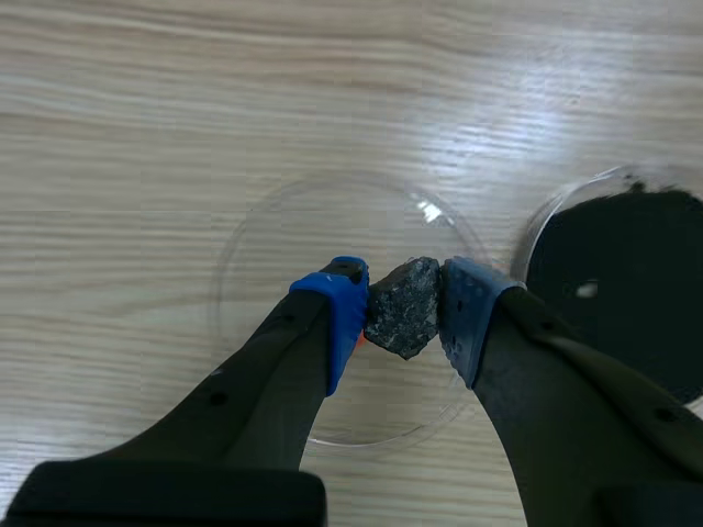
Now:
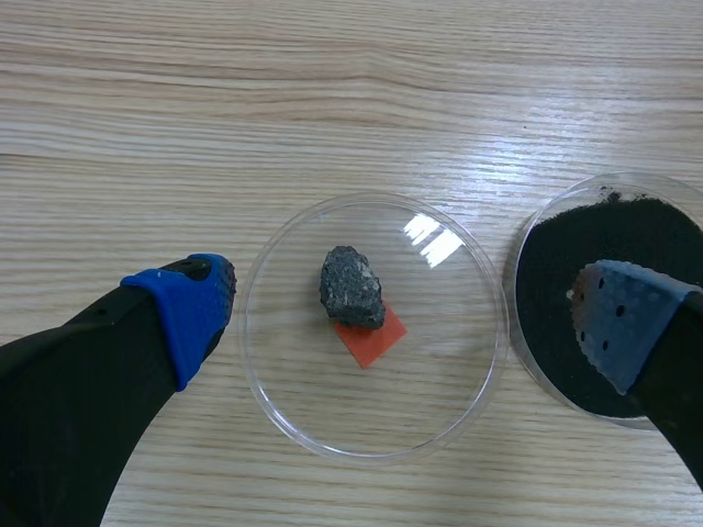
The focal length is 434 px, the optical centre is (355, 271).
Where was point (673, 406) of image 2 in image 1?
on the gripper
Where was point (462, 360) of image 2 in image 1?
hidden
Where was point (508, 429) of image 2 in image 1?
hidden
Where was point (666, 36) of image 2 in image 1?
out of view
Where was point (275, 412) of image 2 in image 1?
hidden
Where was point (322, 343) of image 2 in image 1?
hidden
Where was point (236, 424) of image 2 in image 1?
hidden
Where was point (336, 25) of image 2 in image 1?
out of view
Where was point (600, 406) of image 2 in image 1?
hidden
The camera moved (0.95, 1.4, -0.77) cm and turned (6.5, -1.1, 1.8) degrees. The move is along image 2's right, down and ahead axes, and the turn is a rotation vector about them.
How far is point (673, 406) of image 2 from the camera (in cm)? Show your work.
In image 1: it moves with the camera, so can't triangulate
Estimated depth ~ 8.4 cm
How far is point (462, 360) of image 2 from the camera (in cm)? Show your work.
In image 1: hidden, so can't triangulate
Estimated depth ~ 15.8 cm
